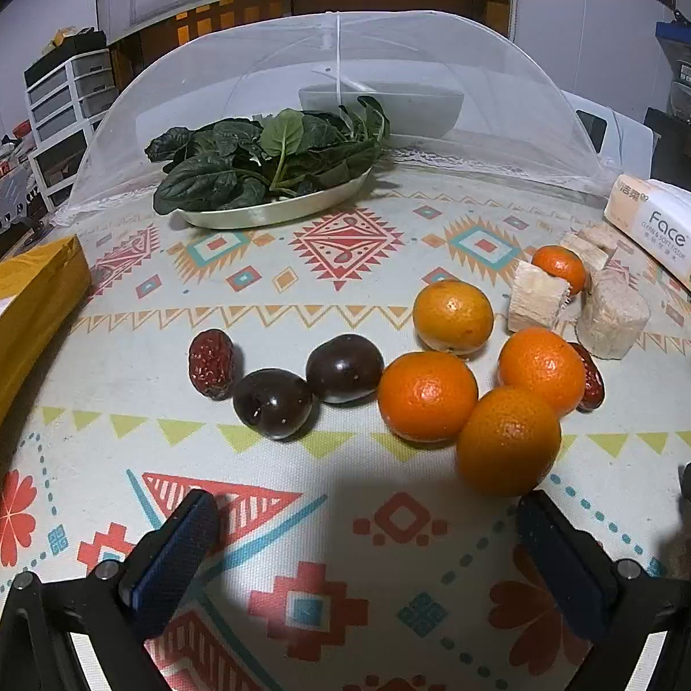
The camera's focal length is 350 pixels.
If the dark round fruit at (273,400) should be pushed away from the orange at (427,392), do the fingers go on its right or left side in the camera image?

Right.

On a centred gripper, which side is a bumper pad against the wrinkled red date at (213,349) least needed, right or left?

Right.

